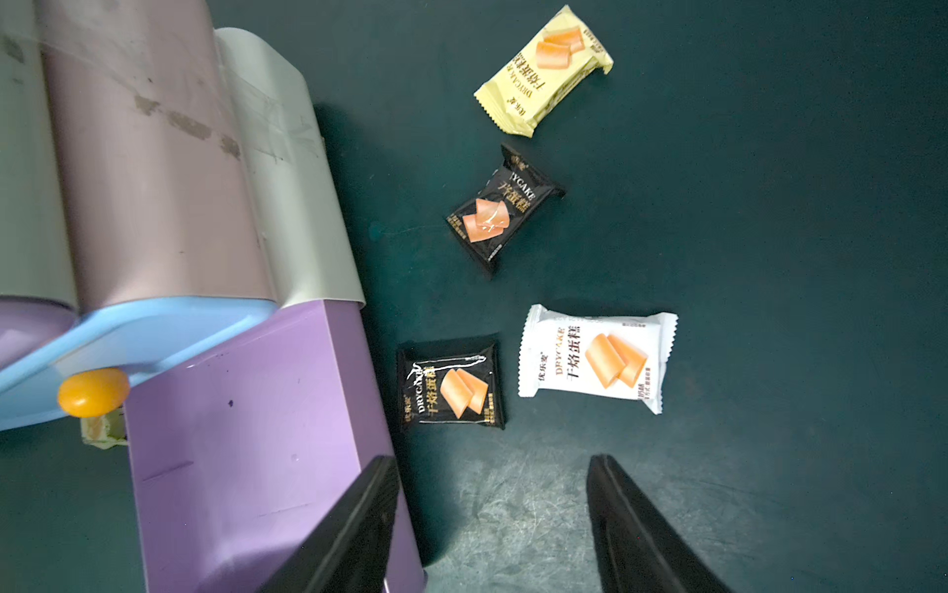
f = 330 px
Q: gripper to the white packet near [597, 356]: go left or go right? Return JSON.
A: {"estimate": "right"}
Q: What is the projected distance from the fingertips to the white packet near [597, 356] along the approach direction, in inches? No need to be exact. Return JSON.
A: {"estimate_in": 4}
